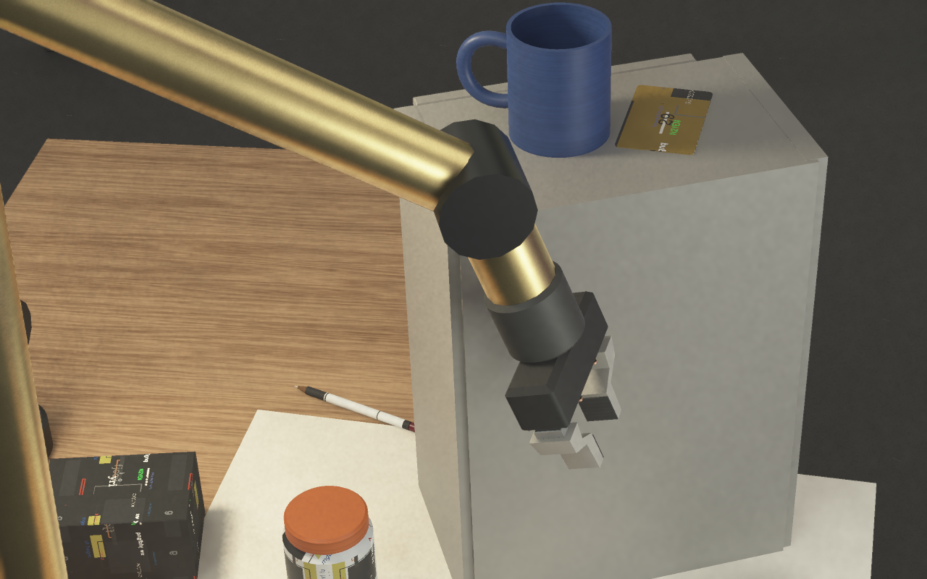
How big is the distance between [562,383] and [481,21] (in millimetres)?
2697

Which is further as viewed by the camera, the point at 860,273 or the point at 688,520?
the point at 860,273

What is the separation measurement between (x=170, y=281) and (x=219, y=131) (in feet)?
5.538

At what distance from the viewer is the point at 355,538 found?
1.299 m

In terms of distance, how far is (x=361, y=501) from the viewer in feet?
4.332

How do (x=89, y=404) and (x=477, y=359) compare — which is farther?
(x=89, y=404)

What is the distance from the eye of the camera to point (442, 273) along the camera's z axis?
1204mm

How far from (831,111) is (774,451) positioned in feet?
6.960

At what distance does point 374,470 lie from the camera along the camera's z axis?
1501mm

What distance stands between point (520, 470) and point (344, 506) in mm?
133

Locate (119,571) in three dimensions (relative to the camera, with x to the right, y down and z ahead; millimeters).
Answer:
(-264, 217, 1394)

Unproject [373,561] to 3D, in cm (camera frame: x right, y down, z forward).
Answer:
(-6.6, 20.0, 133.0)

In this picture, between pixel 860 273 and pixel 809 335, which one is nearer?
pixel 809 335

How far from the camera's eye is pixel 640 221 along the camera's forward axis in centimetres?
119.2

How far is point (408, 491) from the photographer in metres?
1.479

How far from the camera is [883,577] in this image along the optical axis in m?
2.388

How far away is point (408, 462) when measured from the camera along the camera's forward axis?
1.507 m

